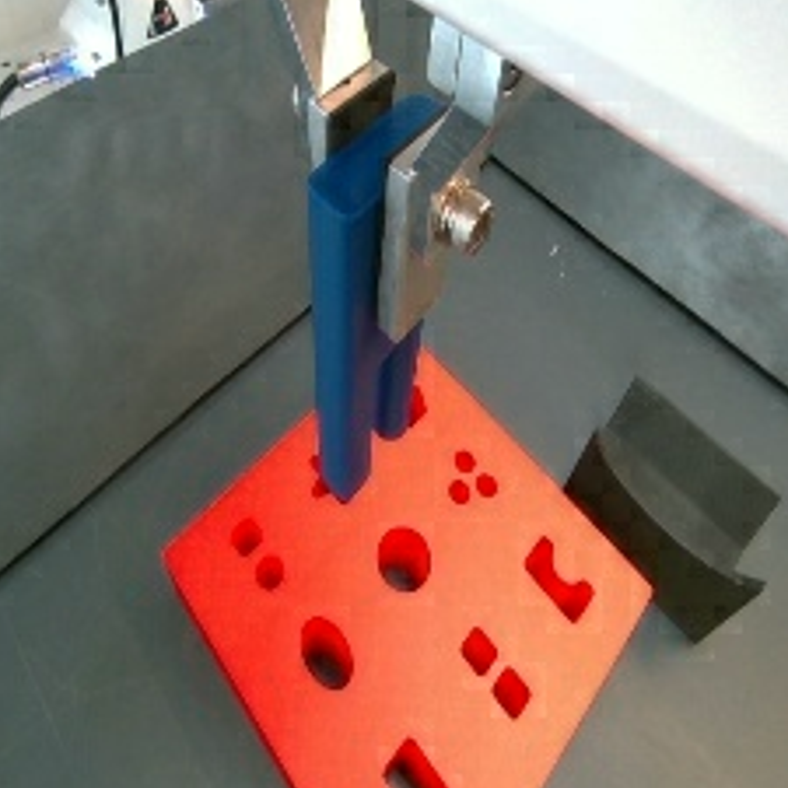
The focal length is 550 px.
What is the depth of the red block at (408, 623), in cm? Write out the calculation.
Real size ≈ 22.9 cm
Edges: (271, 749), (555, 489)
Apparent size = √((555 − 271)² + (749 − 489)²) = 385 px
Depth = focal length × real size ÷ apparent size = 550 × 22.9 ÷ 385 = 32.7 cm
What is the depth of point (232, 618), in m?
0.339
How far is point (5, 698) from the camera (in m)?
0.359
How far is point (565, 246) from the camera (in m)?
0.584
